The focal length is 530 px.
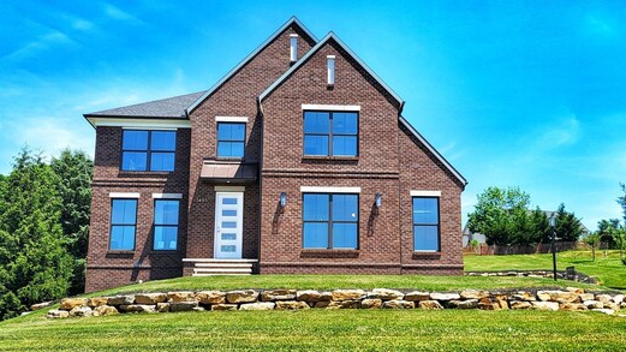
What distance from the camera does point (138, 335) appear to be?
10.4 m

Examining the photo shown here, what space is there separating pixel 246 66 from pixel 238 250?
757 cm

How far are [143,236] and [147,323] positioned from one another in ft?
33.8

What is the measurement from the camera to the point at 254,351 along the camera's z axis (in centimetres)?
905

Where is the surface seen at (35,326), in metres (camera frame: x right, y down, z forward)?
(-6.60, 3.57, 12.51)

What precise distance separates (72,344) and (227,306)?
13.5ft

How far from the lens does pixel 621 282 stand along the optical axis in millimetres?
24670

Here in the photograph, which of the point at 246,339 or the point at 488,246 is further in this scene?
the point at 488,246

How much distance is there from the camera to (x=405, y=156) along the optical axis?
21086 mm

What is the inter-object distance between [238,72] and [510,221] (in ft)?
139

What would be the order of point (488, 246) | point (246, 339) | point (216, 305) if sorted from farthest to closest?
1. point (488, 246)
2. point (216, 305)
3. point (246, 339)

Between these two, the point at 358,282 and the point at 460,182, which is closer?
the point at 358,282

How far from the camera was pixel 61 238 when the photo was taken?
1083 inches

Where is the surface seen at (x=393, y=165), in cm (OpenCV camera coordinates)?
(297, -40, 1974)

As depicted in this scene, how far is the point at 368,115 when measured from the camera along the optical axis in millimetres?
19963

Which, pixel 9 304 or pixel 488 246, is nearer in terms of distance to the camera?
pixel 9 304

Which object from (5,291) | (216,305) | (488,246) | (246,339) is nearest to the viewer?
(246,339)

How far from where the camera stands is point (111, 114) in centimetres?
2162

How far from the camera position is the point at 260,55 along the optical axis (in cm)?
2221

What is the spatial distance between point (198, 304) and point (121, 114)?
1137cm

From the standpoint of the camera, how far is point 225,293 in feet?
43.8

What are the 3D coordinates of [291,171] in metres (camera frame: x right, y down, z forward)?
(-0.79, -0.18, 19.46)

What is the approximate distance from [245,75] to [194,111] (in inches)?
103
